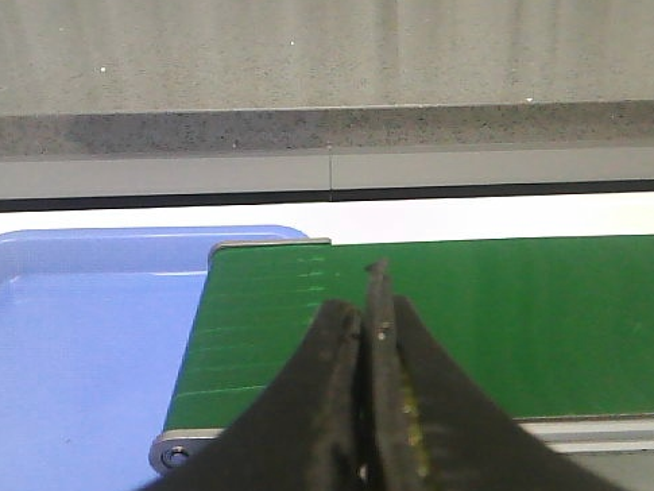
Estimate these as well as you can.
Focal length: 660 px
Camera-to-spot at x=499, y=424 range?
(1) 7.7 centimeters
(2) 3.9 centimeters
1
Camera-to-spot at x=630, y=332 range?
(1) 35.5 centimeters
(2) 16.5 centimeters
1
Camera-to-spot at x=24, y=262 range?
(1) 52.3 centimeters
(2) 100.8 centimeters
1
